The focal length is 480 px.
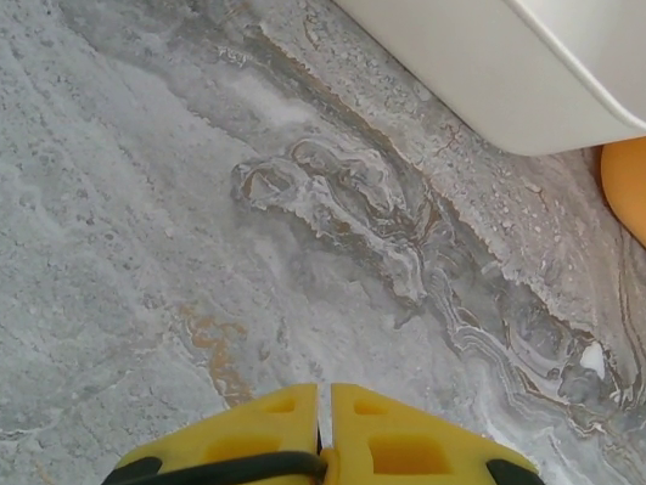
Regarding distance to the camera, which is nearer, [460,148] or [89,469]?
[89,469]

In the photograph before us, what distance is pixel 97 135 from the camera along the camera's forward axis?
17.0 centimetres

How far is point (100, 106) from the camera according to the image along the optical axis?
0.560 feet

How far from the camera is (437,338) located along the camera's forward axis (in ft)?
0.740

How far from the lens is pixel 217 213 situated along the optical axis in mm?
186

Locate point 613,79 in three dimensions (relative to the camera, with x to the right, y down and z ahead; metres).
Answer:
(0.156, -0.087, 0.253)

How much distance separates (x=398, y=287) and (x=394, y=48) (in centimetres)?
10.8

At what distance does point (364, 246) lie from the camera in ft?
0.699

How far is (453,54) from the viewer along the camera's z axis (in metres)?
0.194

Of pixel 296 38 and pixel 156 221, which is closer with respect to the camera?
pixel 156 221

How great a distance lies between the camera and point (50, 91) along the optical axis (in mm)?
164

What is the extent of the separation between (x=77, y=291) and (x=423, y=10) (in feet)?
0.539

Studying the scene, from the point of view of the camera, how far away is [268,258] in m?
0.193

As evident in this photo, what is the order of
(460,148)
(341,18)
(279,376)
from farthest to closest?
(460,148), (341,18), (279,376)

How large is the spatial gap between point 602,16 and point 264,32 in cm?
21.5

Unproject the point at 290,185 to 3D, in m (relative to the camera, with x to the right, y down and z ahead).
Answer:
(-0.014, -0.024, 0.200)

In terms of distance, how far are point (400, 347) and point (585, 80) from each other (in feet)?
0.426
